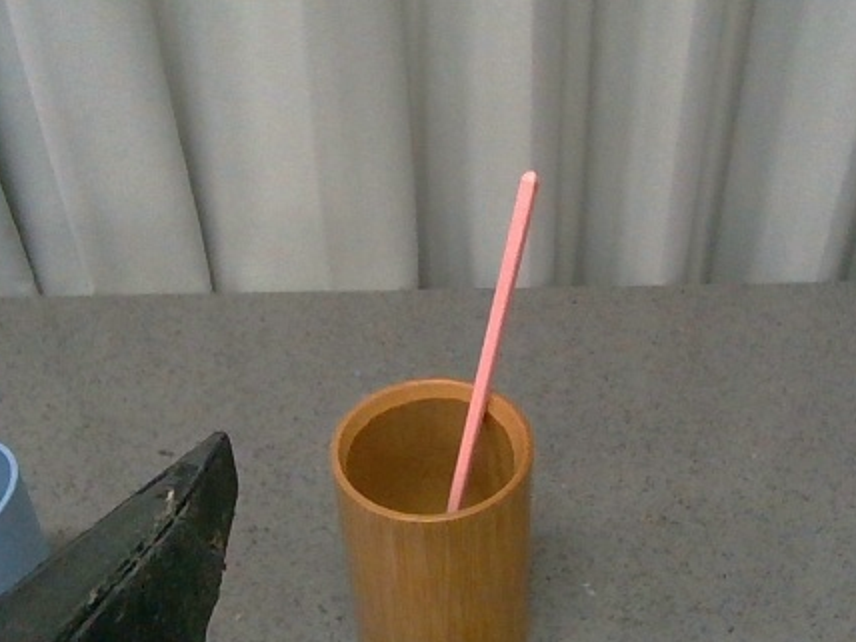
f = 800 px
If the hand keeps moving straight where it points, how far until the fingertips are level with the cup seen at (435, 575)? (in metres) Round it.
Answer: 0.13 metres.
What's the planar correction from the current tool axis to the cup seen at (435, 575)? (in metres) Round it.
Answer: Left by 0.03 metres / down by 0.18 metres.
